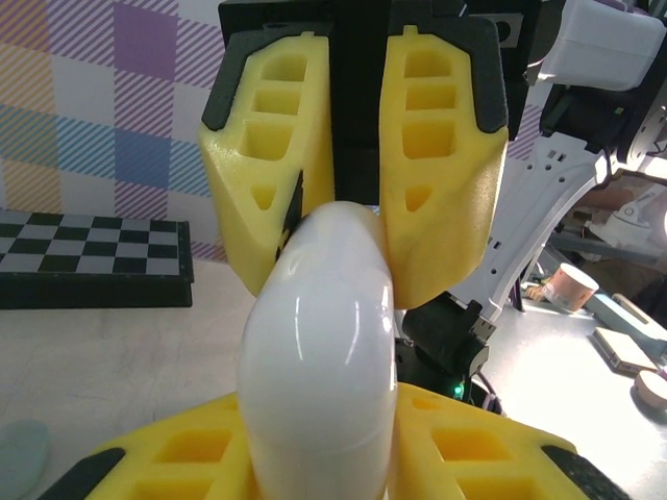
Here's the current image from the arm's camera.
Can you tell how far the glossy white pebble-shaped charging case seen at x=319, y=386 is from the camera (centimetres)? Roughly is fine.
5cm
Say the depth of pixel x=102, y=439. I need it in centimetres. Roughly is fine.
36cm
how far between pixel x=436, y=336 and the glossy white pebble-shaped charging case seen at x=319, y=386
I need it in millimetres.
382mm
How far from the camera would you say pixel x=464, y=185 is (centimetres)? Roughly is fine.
7cm
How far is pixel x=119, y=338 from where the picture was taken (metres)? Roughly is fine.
0.47m
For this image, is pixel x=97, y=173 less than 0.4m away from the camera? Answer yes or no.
no
